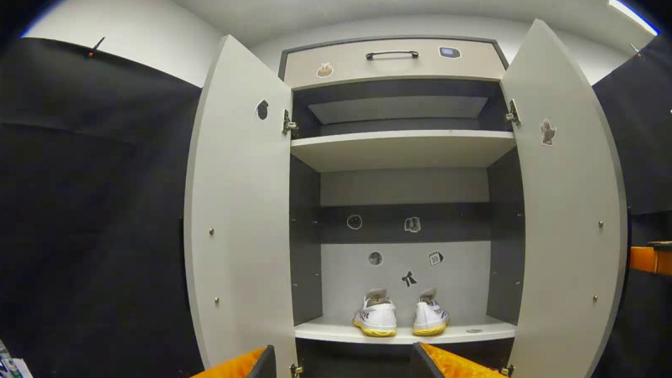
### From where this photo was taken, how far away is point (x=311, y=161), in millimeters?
Its depth is about 659 mm.

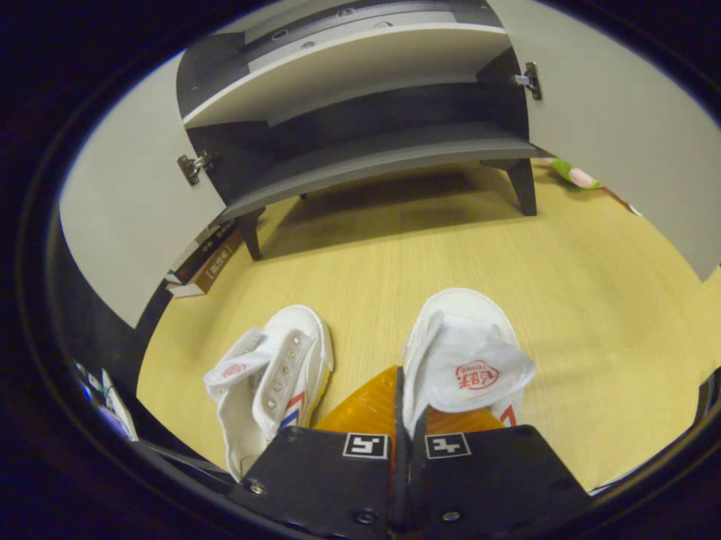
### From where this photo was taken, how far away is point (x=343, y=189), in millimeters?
Its depth is about 541 mm.

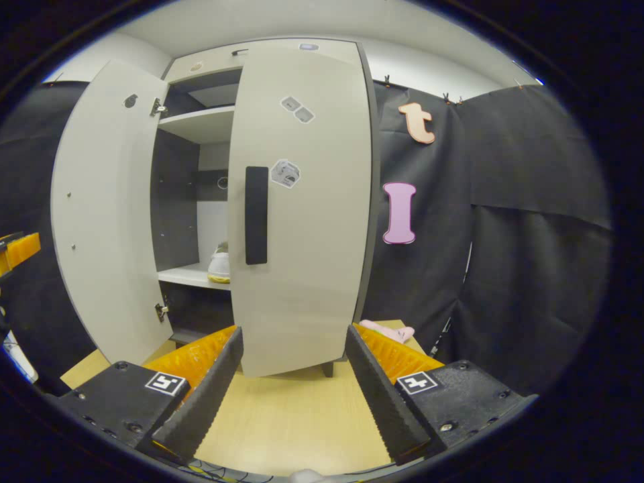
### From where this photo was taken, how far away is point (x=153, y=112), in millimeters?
Its depth is about 295 mm.

